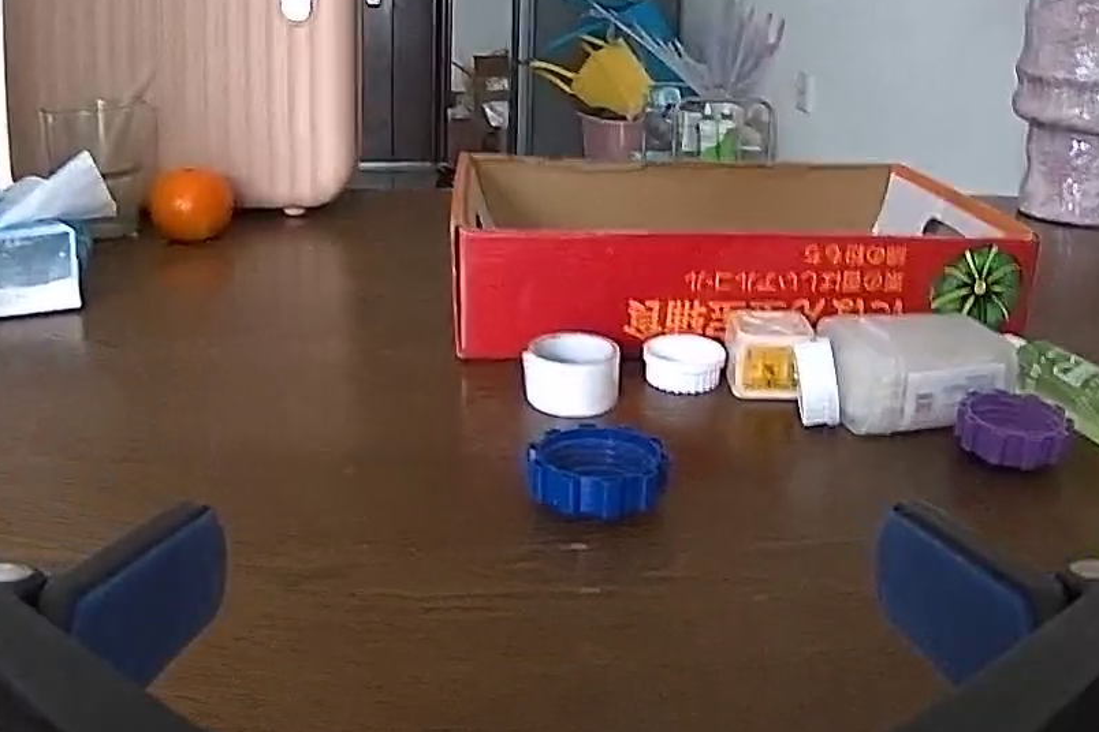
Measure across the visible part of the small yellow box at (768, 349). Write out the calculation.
Actual span ~ 4.4 cm
Opposite edges: (767, 400), (770, 312)
Span in the image = sqrt((770 - 767)**2 + (400 - 312)**2) = 88 px
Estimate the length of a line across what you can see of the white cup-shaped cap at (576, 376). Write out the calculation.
Actual span ~ 4.4 cm
Opposite edges: (524, 376), (619, 376)
Span in the image = 619 - 524 = 95 px
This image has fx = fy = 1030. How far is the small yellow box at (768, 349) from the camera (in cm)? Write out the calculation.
Depth = focal length * actual span / span in the image = 1030 * 4.4 / 88 = 51.5 cm
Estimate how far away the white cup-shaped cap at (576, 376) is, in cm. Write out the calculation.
Depth = focal length * actual span / span in the image = 1030 * 4.4 / 95 = 47.7 cm
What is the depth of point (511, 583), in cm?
33.0
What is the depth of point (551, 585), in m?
0.328
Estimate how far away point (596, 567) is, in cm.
34.0
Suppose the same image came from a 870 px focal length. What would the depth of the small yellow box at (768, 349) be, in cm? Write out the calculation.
Depth = focal length * actual span / span in the image = 870 * 4.4 / 88 = 43.5 cm
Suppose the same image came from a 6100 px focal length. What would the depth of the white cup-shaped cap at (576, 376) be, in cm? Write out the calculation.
Depth = focal length * actual span / span in the image = 6100 * 4.4 / 95 = 282.5 cm
